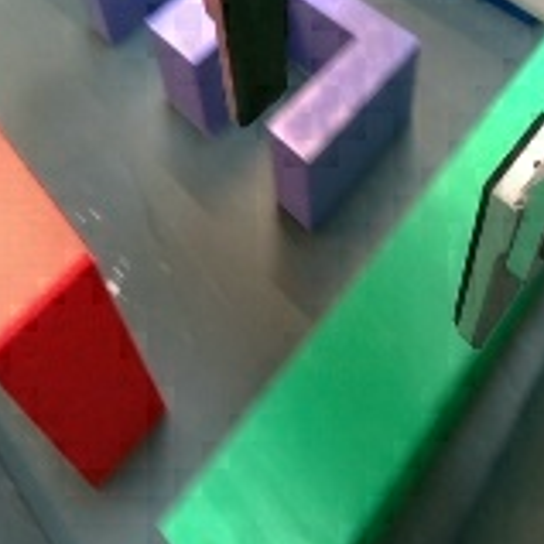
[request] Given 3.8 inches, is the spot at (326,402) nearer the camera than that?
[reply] no
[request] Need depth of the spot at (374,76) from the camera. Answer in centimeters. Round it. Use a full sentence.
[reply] Relative to the camera, the spot at (374,76) sits at a depth of 21 centimeters.
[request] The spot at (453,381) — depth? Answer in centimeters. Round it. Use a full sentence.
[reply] Measured from the camera, the spot at (453,381) is 14 centimeters away.
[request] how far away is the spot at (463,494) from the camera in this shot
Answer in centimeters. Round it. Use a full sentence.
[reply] Looking through the camera, the spot at (463,494) is about 16 centimeters away.
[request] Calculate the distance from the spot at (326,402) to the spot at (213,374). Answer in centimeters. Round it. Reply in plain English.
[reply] Straight-line distance, the spot at (326,402) to the spot at (213,374): 6 centimeters.
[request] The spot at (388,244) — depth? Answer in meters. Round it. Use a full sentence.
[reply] Along the camera's viewing axis, the spot at (388,244) is 0.16 meters out.
